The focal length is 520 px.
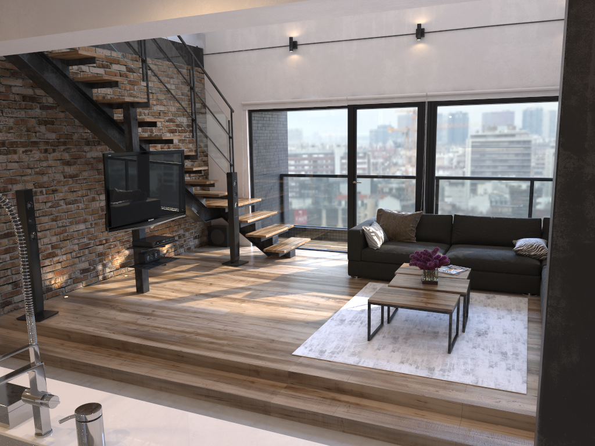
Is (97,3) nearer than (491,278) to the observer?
Yes

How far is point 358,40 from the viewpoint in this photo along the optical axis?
6695 mm

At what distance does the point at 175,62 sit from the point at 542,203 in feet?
15.0

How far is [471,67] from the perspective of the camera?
6201 millimetres

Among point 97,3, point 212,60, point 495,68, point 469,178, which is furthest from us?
point 212,60

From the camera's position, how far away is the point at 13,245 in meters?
4.98

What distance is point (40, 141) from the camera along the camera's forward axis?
17.1 feet

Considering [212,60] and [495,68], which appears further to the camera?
[212,60]

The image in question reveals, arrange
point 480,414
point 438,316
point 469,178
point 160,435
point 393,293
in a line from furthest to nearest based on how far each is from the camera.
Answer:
point 469,178
point 438,316
point 393,293
point 480,414
point 160,435

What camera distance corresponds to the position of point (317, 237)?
7486 mm

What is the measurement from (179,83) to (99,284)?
245 centimetres

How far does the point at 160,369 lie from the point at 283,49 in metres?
4.88

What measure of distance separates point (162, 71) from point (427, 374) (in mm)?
3967

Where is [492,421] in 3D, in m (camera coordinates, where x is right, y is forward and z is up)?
(1.18, 3.12, -1.15)

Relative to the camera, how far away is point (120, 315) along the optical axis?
16.0ft

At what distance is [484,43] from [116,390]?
17.8 feet

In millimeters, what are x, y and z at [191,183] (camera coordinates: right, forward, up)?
(-1326, 6443, 597)

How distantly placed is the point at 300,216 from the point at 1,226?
390cm

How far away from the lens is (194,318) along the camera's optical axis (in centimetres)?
475

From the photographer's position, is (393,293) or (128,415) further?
(393,293)

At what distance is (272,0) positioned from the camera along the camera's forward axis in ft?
7.66

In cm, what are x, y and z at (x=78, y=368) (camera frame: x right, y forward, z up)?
(-176, 413, -110)

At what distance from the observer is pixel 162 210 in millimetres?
5552
